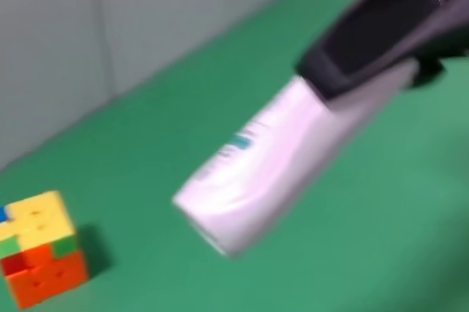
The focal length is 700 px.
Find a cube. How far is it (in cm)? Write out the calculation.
Pixel: (35, 249)
Edge pixels: (18, 202), (53, 296)
Size in the image = √((53 − 18)² + (296 − 202)²) = 100 px
Real size ≈ 6.9 cm
Distance from the camera = focal length × real size / size in the image = 700 × 6.9 / 100 = 48.3 cm
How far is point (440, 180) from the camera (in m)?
0.571
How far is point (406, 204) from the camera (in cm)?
54.9
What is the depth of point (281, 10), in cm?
79.7
